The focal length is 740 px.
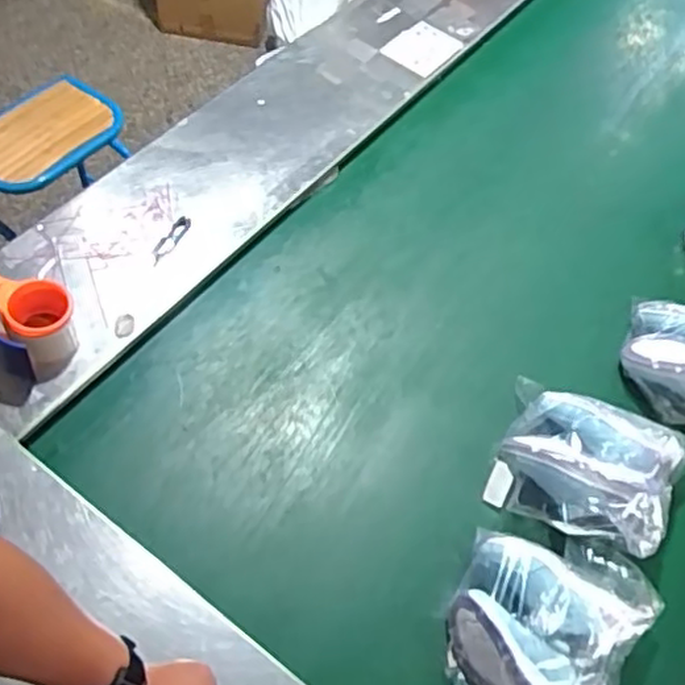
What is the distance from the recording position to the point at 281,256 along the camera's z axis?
1096 mm

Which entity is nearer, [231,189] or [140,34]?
[231,189]

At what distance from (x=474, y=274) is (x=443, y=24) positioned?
0.567m

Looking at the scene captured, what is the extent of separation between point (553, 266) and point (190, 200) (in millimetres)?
567

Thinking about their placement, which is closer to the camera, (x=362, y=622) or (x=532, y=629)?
(x=532, y=629)

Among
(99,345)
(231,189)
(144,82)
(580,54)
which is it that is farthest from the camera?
(144,82)

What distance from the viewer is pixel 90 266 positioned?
1022mm

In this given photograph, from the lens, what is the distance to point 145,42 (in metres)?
2.403

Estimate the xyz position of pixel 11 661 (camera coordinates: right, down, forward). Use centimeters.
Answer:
(-24.9, 24.0, 54.3)

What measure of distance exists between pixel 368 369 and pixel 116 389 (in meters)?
0.335

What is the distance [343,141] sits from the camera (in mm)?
1215

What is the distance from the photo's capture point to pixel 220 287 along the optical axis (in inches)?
41.44

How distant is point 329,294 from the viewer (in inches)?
42.25

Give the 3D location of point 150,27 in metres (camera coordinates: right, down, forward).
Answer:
(-0.630, -1.036, 2.435)

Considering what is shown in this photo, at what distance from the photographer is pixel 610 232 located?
48.53 inches

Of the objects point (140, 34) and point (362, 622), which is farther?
point (140, 34)

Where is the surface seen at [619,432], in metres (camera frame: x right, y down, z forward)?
(0.333, 0.109, 0.902)

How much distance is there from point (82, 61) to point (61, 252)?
157.1 cm

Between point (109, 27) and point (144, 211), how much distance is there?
167.8 centimetres

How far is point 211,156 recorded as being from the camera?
1.161m

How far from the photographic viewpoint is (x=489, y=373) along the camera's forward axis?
1016mm

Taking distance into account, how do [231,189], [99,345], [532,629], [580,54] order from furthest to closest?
1. [580,54]
2. [231,189]
3. [99,345]
4. [532,629]

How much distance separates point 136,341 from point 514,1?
1059 mm
